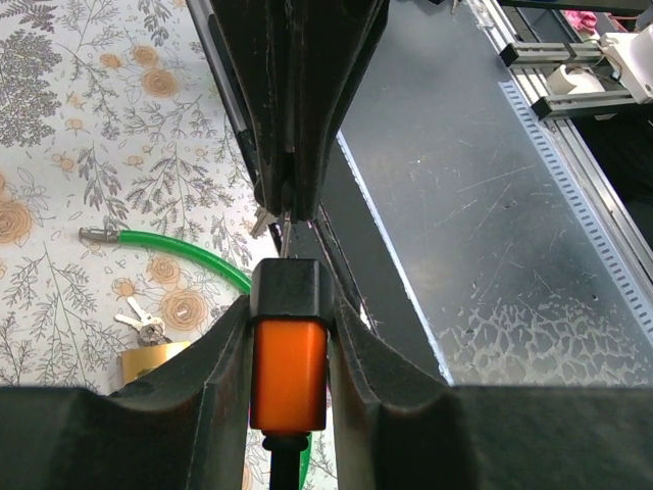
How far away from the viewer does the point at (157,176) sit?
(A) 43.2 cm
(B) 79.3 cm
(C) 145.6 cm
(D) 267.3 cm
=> (A)
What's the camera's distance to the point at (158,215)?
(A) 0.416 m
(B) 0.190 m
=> (A)
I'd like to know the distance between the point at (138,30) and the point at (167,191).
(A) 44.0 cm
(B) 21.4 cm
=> (B)
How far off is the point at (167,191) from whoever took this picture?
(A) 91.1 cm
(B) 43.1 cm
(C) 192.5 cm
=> (B)
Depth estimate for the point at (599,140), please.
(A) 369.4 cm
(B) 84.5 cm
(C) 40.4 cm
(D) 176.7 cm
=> (B)
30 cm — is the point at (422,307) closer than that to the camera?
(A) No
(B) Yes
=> (A)
